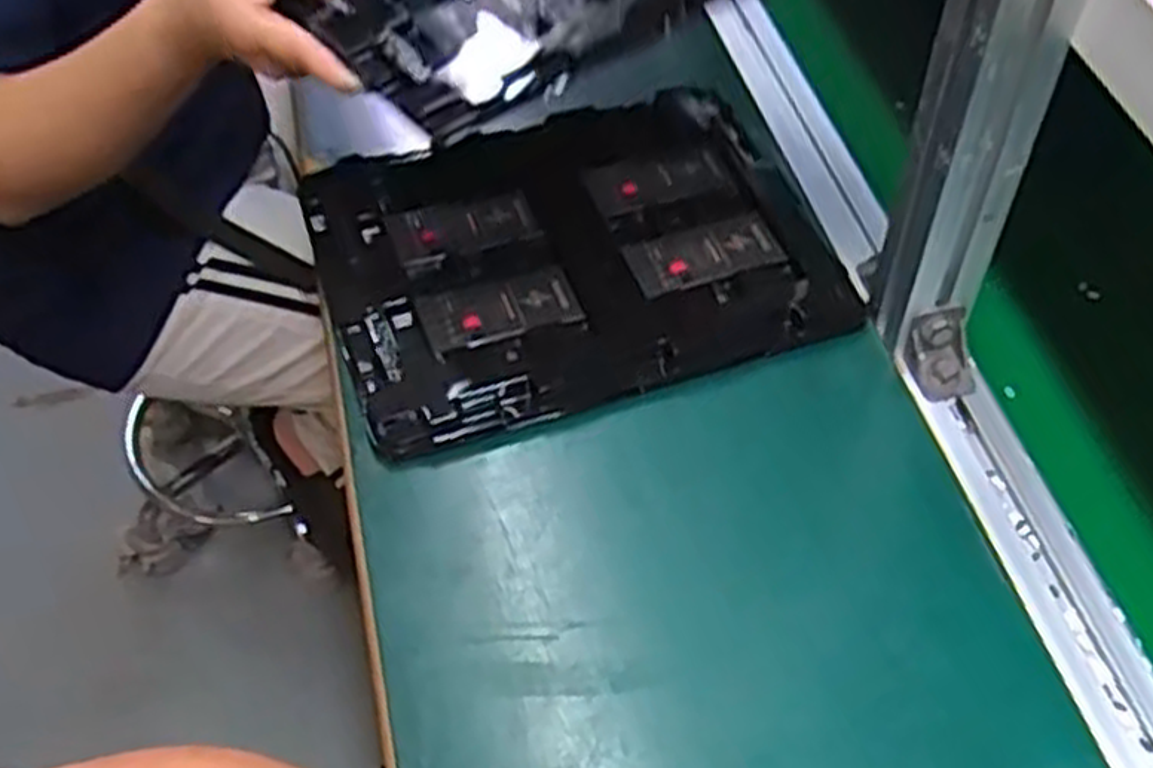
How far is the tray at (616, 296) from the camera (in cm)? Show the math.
Edges: (335, 332), (798, 197)
Real span ≈ 28.1 cm
Span in pixels = √((798 − 335)² + (332 − 197)²) = 482 px
Focal length ≈ 1070 px
Depth = focal length × real span ÷ span in pixels = 1070 × 28.1 ÷ 482 = 62.4 cm
